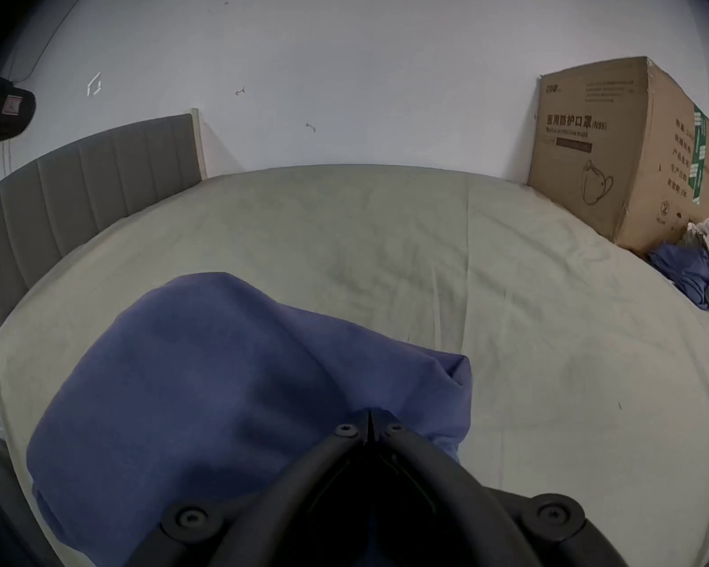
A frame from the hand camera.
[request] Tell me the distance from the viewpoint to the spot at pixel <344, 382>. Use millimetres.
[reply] 127 millimetres
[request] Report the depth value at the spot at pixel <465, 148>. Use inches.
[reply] 34.6 inches
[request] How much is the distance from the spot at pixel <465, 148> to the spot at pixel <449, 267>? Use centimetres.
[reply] 89.2 centimetres
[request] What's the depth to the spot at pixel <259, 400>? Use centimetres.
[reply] 12.4 centimetres
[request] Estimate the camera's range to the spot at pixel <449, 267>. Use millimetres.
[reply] 251 millimetres
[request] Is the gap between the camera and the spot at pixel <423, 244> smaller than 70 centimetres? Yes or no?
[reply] yes
